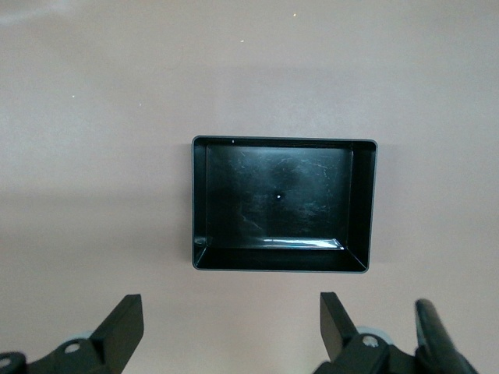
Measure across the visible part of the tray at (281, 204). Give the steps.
Physical size ≈ 33.0 cm
Edges: (193, 202), (372, 206)
Size in pixels = √((372 - 193)² + (206 - 202)²) = 179 px
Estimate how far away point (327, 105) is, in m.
0.61
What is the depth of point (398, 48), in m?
0.59
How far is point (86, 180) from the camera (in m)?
0.63
